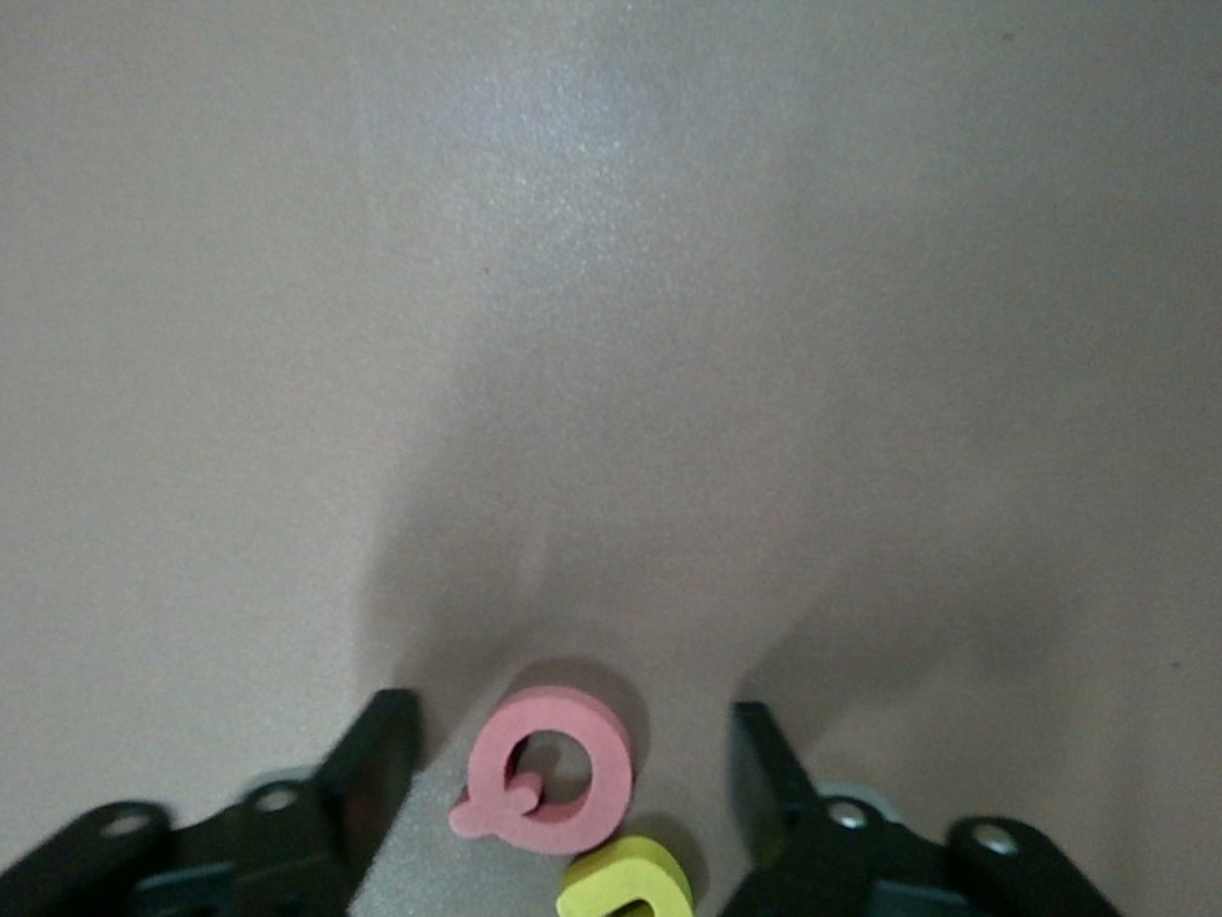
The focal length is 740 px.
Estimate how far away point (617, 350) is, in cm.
14.5
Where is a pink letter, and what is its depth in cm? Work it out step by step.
Location: (499, 803)
Edges: (530, 849), (565, 688)
Apparent size = √((565 - 530)² + (849 - 688)²) = 165 px
Actual size ≈ 3.3 cm
Distance = focal length × actual size / apparent size = 740 × 3.3 / 165 = 14.8 cm
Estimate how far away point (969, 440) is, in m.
0.14
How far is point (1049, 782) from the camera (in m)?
0.14
